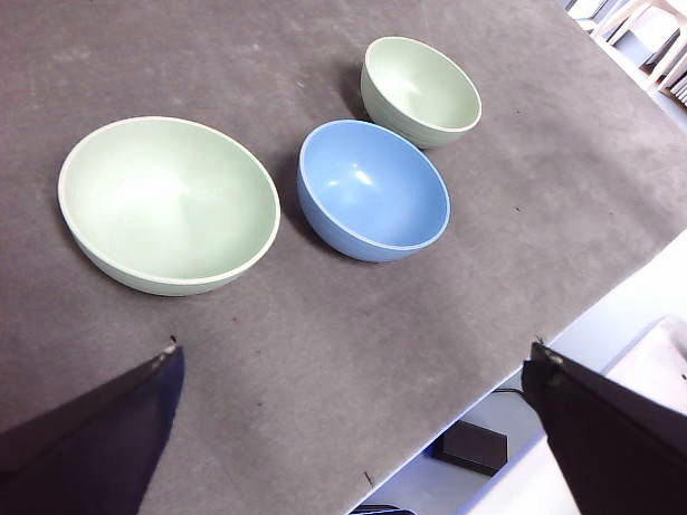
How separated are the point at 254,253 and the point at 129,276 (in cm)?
7.9

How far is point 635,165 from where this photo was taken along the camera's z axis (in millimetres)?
731

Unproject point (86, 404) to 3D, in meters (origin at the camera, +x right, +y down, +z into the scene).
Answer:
(-0.041, 0.024, 0.083)

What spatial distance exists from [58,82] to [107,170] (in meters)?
0.127

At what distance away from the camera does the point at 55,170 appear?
37.9 centimetres

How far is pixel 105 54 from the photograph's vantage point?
45.7cm

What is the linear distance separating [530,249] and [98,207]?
410 millimetres

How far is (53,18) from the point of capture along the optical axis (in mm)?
456

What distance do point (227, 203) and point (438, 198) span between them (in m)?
0.181

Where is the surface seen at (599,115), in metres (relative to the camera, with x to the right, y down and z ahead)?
(0.393, -0.218, 0.775)

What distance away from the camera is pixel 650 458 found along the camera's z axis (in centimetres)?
7.4

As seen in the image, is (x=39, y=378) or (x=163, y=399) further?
(x=39, y=378)

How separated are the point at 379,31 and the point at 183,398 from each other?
0.531 meters

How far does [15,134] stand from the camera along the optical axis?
382 mm

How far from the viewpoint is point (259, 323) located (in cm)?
37.3

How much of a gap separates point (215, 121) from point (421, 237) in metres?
0.215

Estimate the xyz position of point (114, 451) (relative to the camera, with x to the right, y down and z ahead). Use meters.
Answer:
(-0.038, 0.032, 0.085)

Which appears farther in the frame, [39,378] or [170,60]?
[170,60]

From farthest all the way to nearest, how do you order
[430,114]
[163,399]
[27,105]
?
[430,114], [27,105], [163,399]

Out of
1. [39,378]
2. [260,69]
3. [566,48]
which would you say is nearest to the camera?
[39,378]

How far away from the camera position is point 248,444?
0.084 metres

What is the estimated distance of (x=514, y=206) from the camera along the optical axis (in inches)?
22.41

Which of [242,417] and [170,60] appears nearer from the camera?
[242,417]
